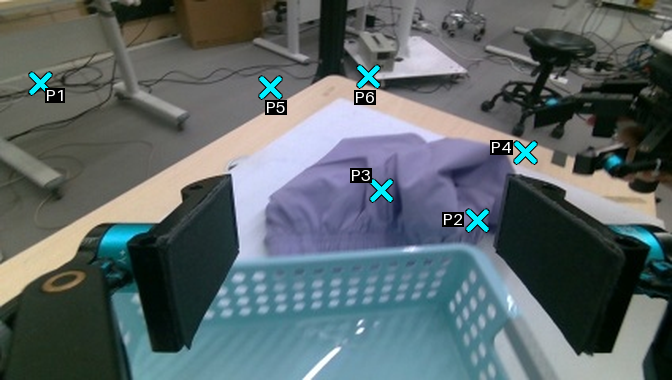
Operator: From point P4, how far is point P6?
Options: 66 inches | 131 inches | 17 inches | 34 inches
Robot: 66 inches
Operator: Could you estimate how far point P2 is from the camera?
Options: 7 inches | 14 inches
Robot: 14 inches
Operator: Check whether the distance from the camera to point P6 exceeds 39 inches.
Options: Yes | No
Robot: Yes
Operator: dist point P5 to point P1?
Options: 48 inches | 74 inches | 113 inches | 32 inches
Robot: 48 inches
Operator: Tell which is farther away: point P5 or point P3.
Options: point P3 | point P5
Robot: point P5
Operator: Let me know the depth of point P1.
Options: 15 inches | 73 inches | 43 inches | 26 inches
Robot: 73 inches
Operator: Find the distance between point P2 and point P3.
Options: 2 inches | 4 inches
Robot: 4 inches
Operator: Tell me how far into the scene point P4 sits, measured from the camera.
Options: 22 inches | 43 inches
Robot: 22 inches
